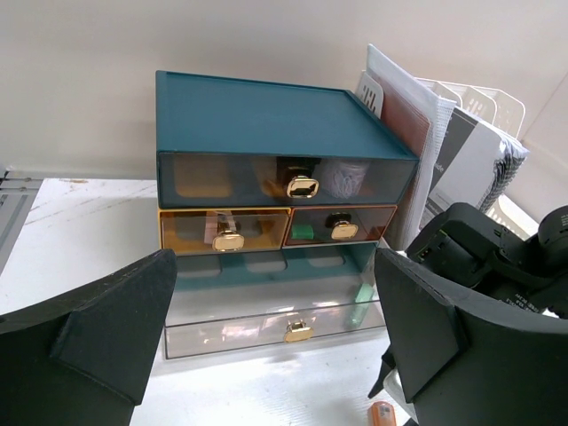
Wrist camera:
Relative to where the hand is now, is the small gold knob at (296, 332) left or right?
=> right
Question for the scene: gripper goes 4 cm ahead in its facing direction — is the small gold knob at (296, 332) still beyond it?
=> yes
Along the approach direction, how far is the teal top drawer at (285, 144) past the fingertips (cm)?
=> about 24.7 cm
